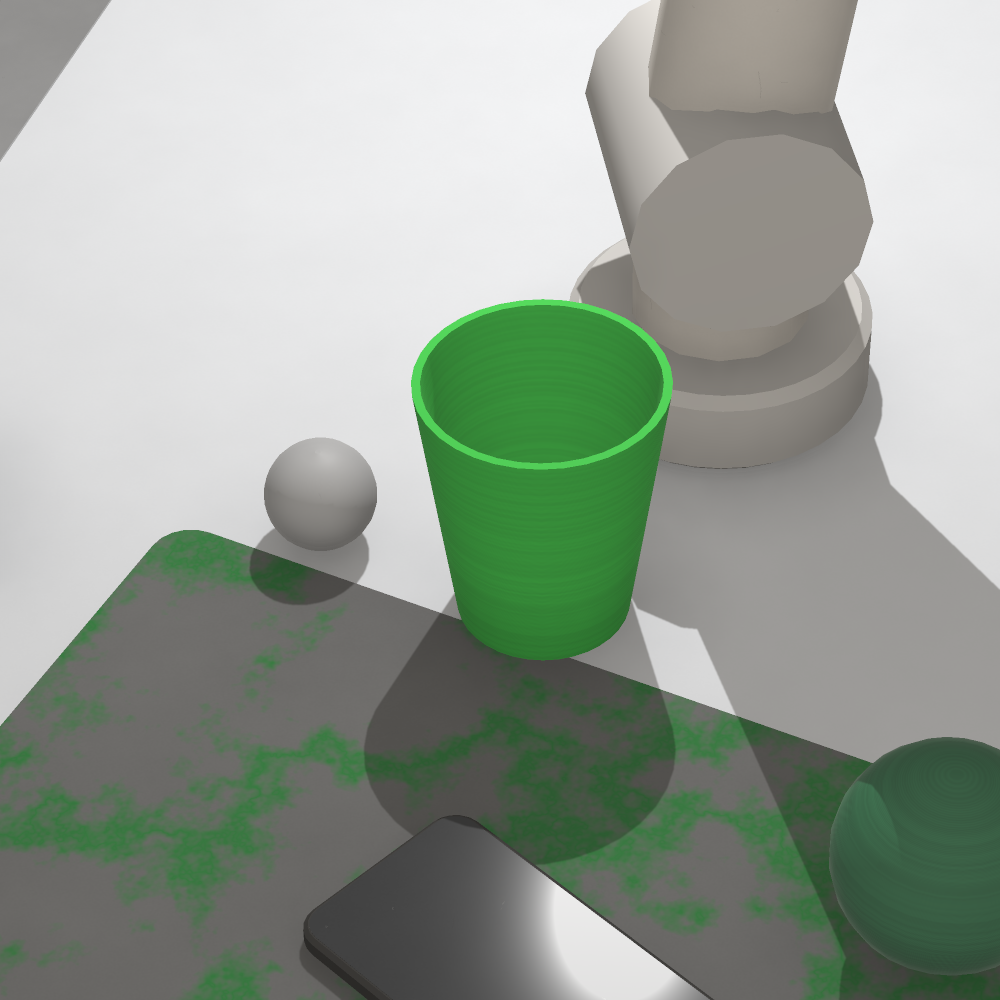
**Give me the range from the camera to the ball at pixel (320, 494). Answer in millimetres. No need to be exact. Digits only.**
1186

**How far off is the cup at pixel (542, 521) from whoever took this picture? Answer in millimetres. No need to be exact. Digits only.**
1115

**Looking at this photo, what's the depth of point (438, 977)? Answer in millimetres. No need to be exact. Digits only.**
1059

**In this picture, how far from the camera is point (983, 517)? Answer in millimetres. No need to be exact. Digits only.**
1222

**Estimate the distance from the camera to point (217, 795). Answer in millimetres. No need to be exact. Digits only.**
1127

**How far back from the lens is point (387, 978)? Answer in millimetres. No need to be exact. Digits only.**
1059

